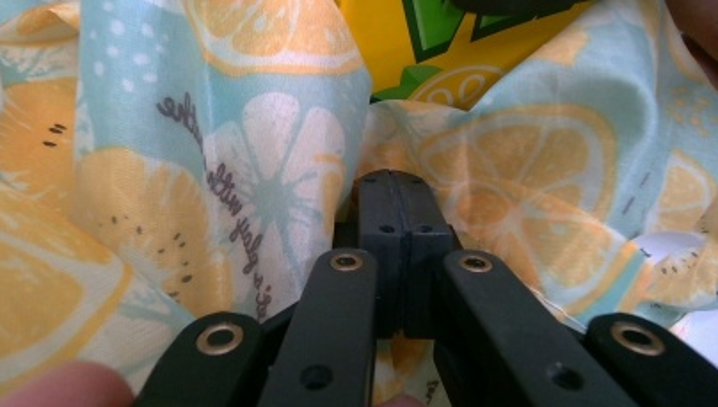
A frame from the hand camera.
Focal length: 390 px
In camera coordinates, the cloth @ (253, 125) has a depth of 9.0 centimetres.
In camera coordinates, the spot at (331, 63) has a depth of 9.4 centimetres.
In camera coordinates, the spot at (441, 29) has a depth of 11.6 centimetres.
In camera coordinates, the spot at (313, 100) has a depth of 9.3 centimetres.
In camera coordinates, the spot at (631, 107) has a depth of 9.6 centimetres.
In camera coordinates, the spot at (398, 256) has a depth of 8.2 centimetres.
